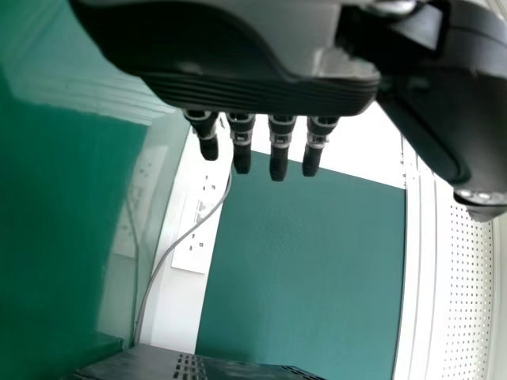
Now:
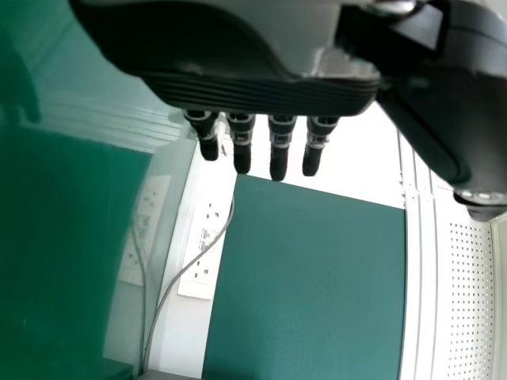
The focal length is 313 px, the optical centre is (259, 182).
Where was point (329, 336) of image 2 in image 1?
[324, 315]
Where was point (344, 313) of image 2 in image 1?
[340, 293]
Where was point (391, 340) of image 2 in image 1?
[387, 321]
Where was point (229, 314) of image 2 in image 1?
[223, 289]
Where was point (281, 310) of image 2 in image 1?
[276, 287]
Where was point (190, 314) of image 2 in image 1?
[184, 288]
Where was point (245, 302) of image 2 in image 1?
[240, 277]
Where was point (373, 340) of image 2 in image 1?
[368, 320]
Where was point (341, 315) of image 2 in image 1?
[337, 294]
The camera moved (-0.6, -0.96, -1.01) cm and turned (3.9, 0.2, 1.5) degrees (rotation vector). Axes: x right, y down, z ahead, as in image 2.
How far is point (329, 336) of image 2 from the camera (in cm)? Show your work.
Same point in image 1: (324, 315)
Lens distortion: too large to triangulate
Depth ~ 56.4 cm
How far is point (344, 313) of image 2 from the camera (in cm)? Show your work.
Same point in image 1: (340, 293)
Lens distortion: too large to triangulate
Depth ~ 58.6 cm
